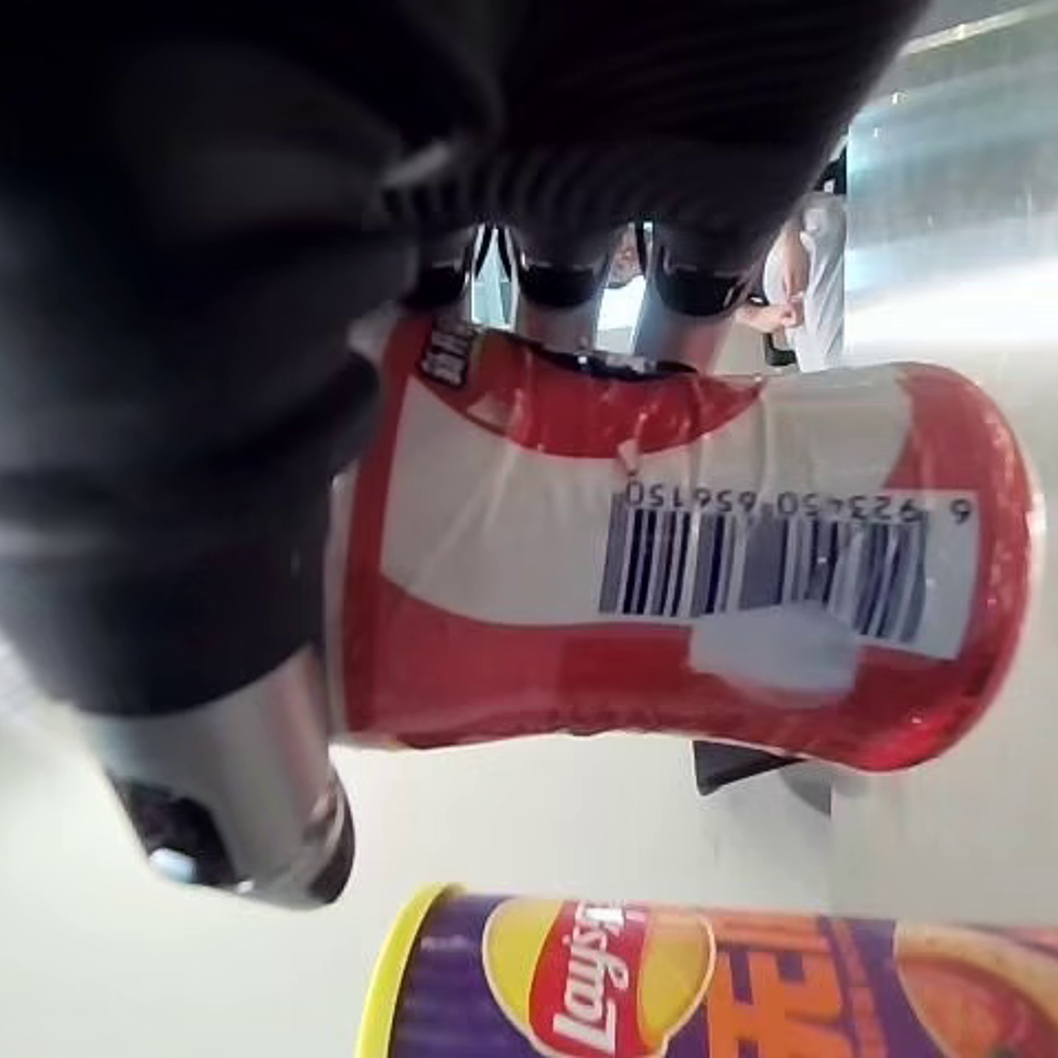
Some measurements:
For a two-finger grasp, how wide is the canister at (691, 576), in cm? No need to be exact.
5 cm
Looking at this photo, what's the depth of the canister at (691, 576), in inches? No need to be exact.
4 in
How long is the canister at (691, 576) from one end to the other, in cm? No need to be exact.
8 cm
